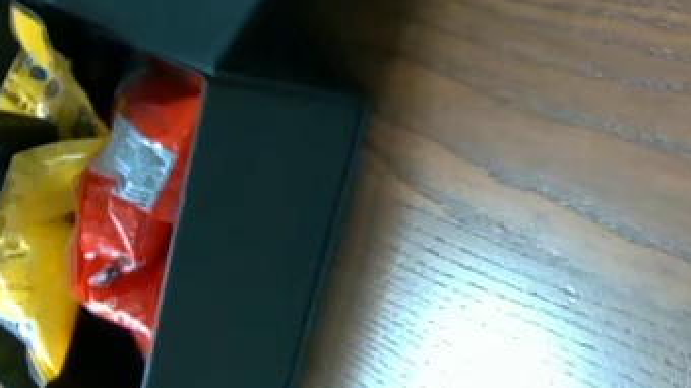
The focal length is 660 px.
Camera-to-spot at pixel column 185, row 3 range (meters)?
Around 0.232 metres
is the camera less than 0.2 metres away from the spot at pixel column 442, row 157
Nope
If you measured straight from the spot at pixel column 549, row 15 to the spot at pixel column 635, row 143 with a ruler, what would you get (meters)?
Around 0.053 metres
How far does the camera sit from the spot at pixel column 635, row 143 (meters)?
Around 0.203 metres
How far are the spot at pixel column 442, row 157 and the spot at pixel column 185, row 3 from each other (meters)?
Around 0.106 metres
